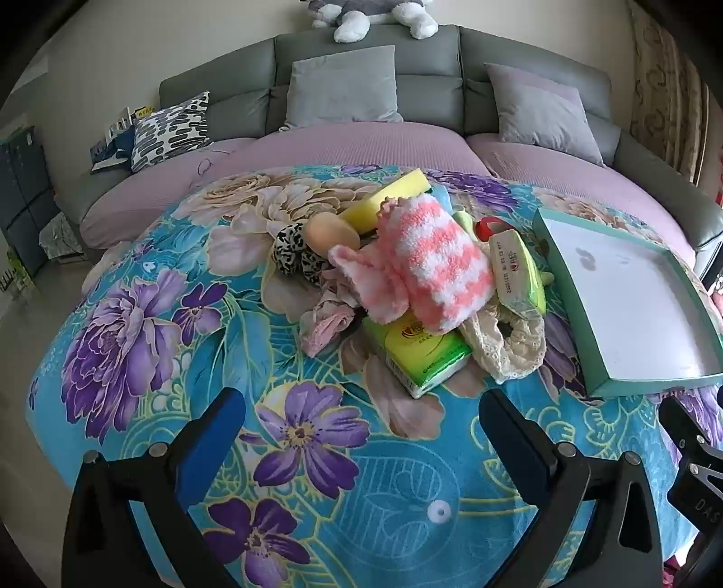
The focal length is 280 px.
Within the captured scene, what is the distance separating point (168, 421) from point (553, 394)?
28.2cm

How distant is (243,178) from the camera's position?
0.450 meters

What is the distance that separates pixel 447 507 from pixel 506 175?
2.035 ft

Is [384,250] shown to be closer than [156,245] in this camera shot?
Yes

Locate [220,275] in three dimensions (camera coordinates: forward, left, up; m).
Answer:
(0.261, 0.145, 0.038)

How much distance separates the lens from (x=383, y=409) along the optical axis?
0.538 ft

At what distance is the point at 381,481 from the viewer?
133 millimetres

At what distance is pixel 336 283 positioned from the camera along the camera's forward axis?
7.61 inches

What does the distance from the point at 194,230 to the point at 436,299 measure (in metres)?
0.333

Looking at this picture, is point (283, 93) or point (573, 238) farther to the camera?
point (283, 93)

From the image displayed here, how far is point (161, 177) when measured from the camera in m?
0.670

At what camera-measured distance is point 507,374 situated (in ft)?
0.521

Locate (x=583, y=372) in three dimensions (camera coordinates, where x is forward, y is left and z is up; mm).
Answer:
(163, -175, -48)

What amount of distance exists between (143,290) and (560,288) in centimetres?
44.9

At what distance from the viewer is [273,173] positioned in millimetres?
453

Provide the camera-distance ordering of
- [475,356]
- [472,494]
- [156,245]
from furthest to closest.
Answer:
[156,245] → [475,356] → [472,494]

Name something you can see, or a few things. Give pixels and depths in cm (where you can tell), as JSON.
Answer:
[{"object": "yellow sponge", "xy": [378, 197]}, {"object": "green tissue pack", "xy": [420, 357], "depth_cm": 16.4}, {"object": "leopard scrunchie", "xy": [294, 255], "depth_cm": 23.7}, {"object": "floral blanket", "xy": [316, 474], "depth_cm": 13.8}, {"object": "cream lace scrunchie", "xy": [505, 348]}, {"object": "pink-and-white fuzzy sock", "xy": [429, 267], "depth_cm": 14.6}]

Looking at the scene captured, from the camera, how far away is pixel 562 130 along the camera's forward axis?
1.844 ft
